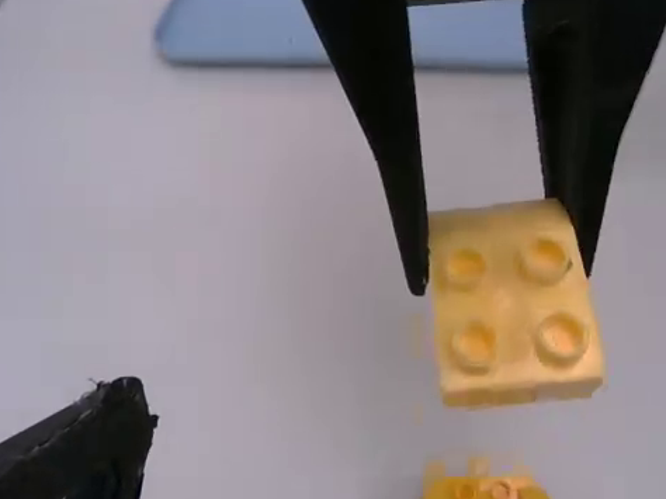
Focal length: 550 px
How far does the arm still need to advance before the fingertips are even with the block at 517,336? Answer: 1.6 cm forward.
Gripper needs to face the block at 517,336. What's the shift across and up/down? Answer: Just 2.0 cm right and 0.3 cm up.
